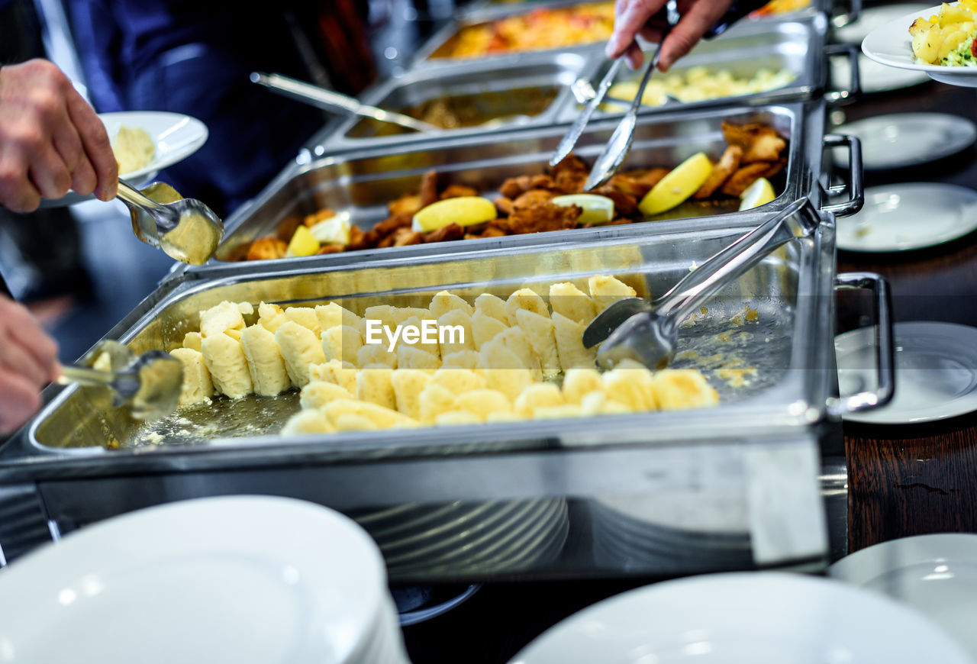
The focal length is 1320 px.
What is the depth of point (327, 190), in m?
1.273
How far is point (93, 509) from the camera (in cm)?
81.7
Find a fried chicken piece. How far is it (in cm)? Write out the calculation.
Position in the image: (543, 217)
Edge pixels: (506, 223), (579, 214)
Size in pixels = sqrt((579 - 506)**2 + (223 - 214)**2) = 74 px
True size ~ 5.9 cm
Distance = focal length * true size / size in pixels = 1320 * 5.9 / 74 = 105.2 cm
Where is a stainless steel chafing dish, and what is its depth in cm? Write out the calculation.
Position in the image: (506, 160)
Edge pixels: (194, 268), (848, 140)
Size in pixels = sqrt((848 - 194)**2 + (268 - 140)**2) = 666 px
True size ~ 62.3 cm
Distance = focal length * true size / size in pixels = 1320 * 62.3 / 666 = 123.5 cm
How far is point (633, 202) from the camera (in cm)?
111.9
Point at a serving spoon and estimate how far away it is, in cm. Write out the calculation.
Position in the image: (690, 294)
Edge pixels: (598, 359), (813, 208)
Size in pixels = sqrt((813 - 598)**2 + (359 - 208)**2) = 263 px
True size ~ 17.0 cm
Distance = focal length * true size / size in pixels = 1320 * 17.0 / 263 = 85.3 cm
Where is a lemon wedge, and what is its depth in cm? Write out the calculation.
Position in the image: (454, 213)
Edge pixels: (414, 222), (494, 206)
Size in pixels = sqrt((494 - 414)**2 + (222 - 206)**2) = 82 px
True size ~ 7.2 cm
Distance = focal length * true size / size in pixels = 1320 * 7.2 / 82 = 115.9 cm
